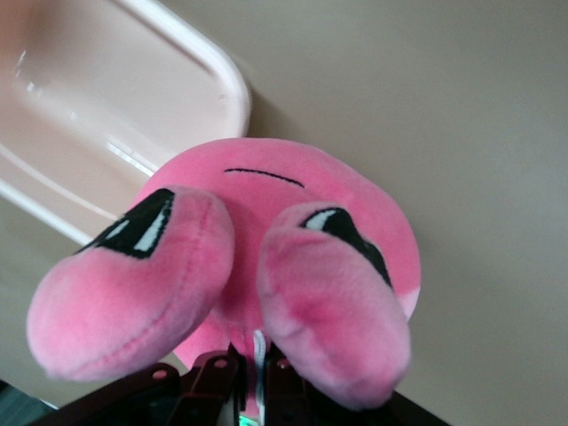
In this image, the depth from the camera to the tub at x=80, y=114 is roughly 45cm.
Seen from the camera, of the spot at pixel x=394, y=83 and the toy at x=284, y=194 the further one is the spot at pixel x=394, y=83.
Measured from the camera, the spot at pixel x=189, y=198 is 12cm away.
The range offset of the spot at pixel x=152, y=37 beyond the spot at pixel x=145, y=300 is 30cm.
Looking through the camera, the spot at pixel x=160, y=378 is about 11cm away.
